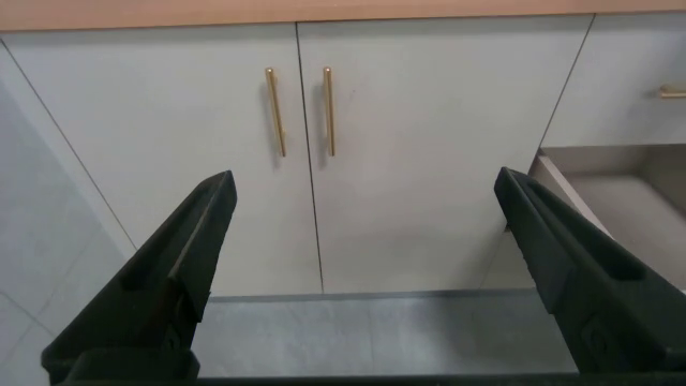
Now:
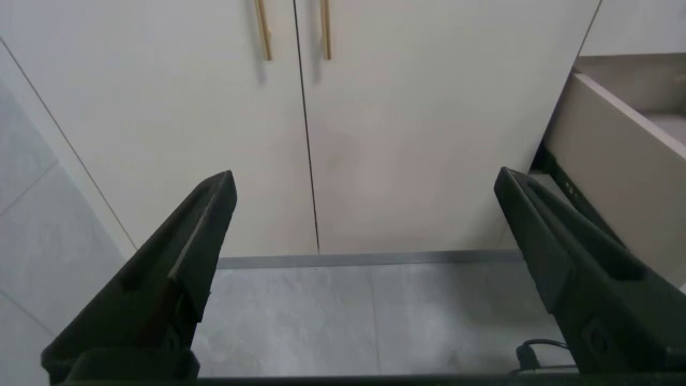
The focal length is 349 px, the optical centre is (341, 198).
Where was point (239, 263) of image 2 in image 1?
[249, 298]
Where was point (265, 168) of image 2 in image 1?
[277, 229]
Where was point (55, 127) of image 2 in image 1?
[101, 202]
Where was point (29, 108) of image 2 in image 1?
[82, 189]
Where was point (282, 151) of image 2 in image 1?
[292, 217]
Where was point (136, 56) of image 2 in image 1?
[173, 151]
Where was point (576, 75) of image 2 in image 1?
[540, 157]
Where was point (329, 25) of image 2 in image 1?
[333, 129]
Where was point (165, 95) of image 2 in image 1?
[195, 178]
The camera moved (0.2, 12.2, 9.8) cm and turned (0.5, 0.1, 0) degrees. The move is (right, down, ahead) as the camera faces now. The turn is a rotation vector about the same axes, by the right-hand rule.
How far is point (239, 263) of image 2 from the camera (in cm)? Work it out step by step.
Same point in image 1: (249, 298)
Lens distortion: small
With the camera's turn undone = (249, 298) rotated by (-0.5, -0.1, 0) degrees = (248, 301)
Disparity in y = 301 − 263 = 38 px
Pixels from centre = 301 − 198 = 103 px
Depth = (focal length × move down − pixels from centre × move ahead) / disparity = (349 × 12.2 − 103 × 9.8) / 38 = (4257.8 − 1009.4) / 38 = 3248.4 / 38 = 85.5 cm
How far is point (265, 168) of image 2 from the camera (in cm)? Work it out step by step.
Same point in image 1: (277, 229)
Lens distortion: small
With the camera's turn undone = (277, 229) rotated by (-0.5, -0.1, 0) degrees = (276, 232)
Disparity in y = 232 − 168 = 64 px
Pixels from centre = 232 − 198 = 34 px
Depth = (focal length × move down − pixels from centre × move ahead) / disparity = (349 × 12.2 − 34 × 9.8) / 64 = (4257.8 − 333.2) / 64 = 3924.6 / 64 = 61.3 cm
